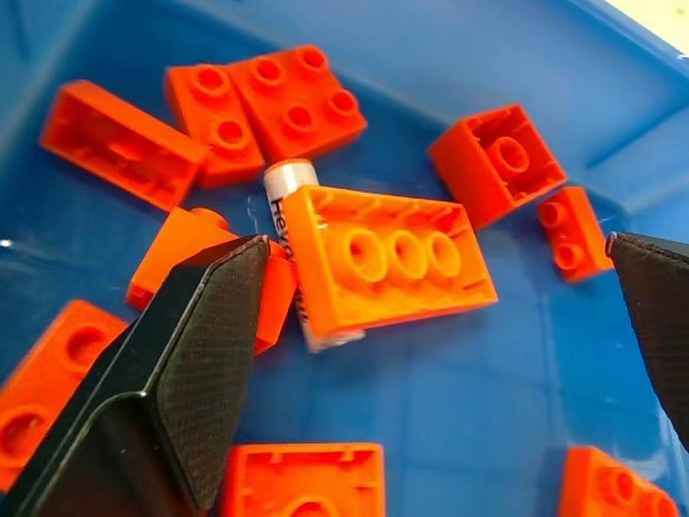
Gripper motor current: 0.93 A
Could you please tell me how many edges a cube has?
Twelve edges
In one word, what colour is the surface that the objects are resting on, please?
Blue
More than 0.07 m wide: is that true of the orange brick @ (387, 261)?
No
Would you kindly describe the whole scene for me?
Several orange-red toy bricks are scattered in a blue container, some upright and others tipped over or upside down. A white cylindrical object with dark lettering lies partly under one of the bricks near the middle. Two dark gripper fingers reach in from the left and right edges.
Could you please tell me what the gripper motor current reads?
The gripper motor current reads 0.93 A.
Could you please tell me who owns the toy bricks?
I'm afraid I can't tell who owns them from a photo.
